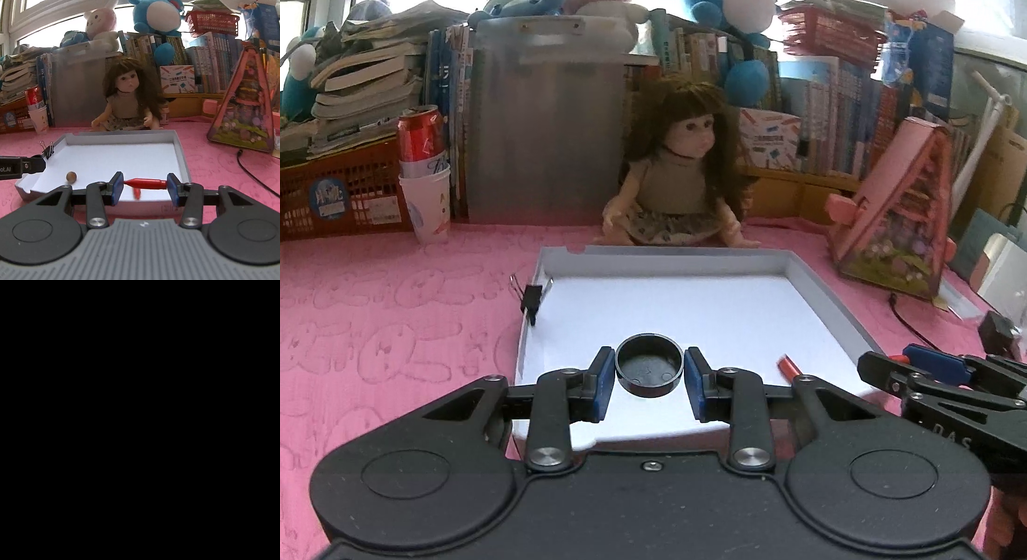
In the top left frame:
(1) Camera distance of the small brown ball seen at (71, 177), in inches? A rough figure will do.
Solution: 11
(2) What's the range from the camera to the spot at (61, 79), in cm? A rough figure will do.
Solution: 52
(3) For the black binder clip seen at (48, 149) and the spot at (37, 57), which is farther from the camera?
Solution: spot at (37, 57)
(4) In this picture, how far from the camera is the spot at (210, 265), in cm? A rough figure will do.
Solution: 3
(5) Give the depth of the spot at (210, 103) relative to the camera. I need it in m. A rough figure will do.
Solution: 0.38
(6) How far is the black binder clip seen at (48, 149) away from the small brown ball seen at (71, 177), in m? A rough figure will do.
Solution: 0.11
